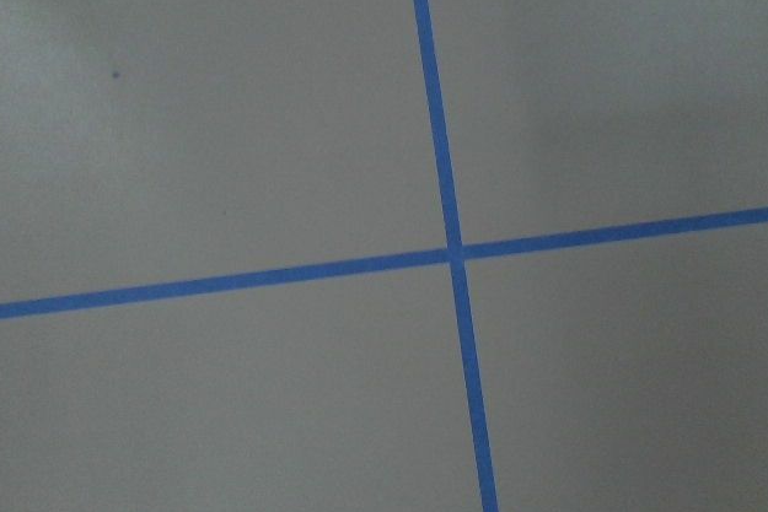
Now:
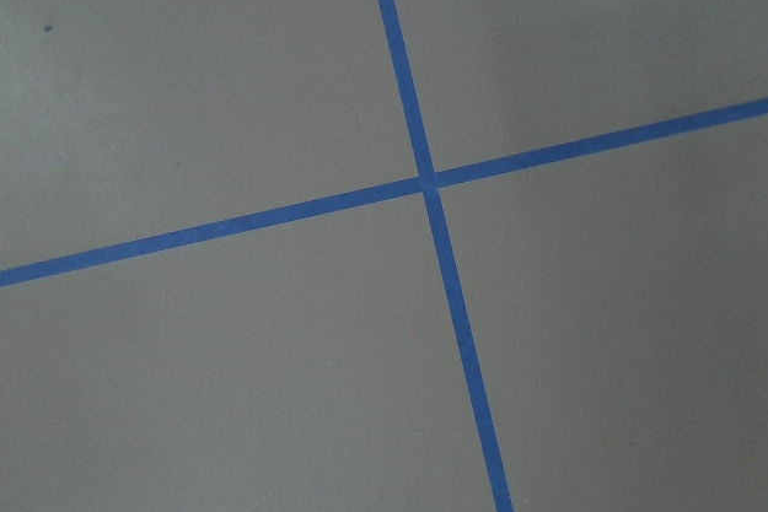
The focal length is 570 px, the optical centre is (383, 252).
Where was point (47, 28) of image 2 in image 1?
[115, 75]
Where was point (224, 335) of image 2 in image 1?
[250, 379]
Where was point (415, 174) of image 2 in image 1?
[444, 245]
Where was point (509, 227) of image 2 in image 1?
[526, 303]
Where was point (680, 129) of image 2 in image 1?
[691, 228]
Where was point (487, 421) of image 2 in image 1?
[490, 484]
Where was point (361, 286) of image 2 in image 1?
[384, 345]
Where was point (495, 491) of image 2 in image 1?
out of view
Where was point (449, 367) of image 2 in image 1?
[459, 430]
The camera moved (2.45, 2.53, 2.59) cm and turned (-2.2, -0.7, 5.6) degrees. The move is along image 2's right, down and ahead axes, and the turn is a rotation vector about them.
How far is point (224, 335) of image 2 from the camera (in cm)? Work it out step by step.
Same point in image 1: (250, 379)
Lens distortion: small
Without the rotation = (250, 379) rotated by (2.2, 0.7, -5.6) degrees = (270, 368)
Shift in x = 270 − 224 = 46 px
Pixels from centre = 270 − 383 = -113 px
Depth = (focal length × move right − pixels from centre × move ahead) / shift = (570 × 2.45 − (-113) × 2.59) / 46 = (1396.5 − (-292.67)) / 46 = 1689.17 / 46 = 36.7 cm
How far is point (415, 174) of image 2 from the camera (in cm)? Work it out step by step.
Same point in image 1: (444, 245)
Lens distortion: small
Without the rotation = (444, 245) rotated by (2.2, 0.7, -5.6) degrees = (449, 217)
Shift in y = 217 − 174 = 43 px
Pixels from centre = 217 − 252 = -35 px
Depth = (focal length × move down − pixels from centre × move ahead) / shift = (570 × 2.53 − (-35) × 2.59) / 43 = (1442.1 − (-90.65)) / 43 = 1532.75 / 43 = 35.6 cm
